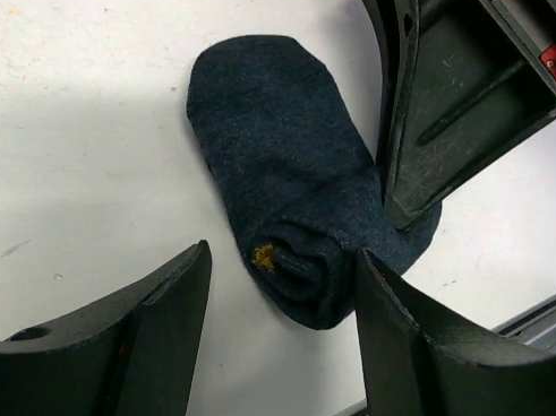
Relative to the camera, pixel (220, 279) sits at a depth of 164 mm.
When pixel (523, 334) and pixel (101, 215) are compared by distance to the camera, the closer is pixel (101, 215).
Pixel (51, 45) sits 147 mm from the camera.
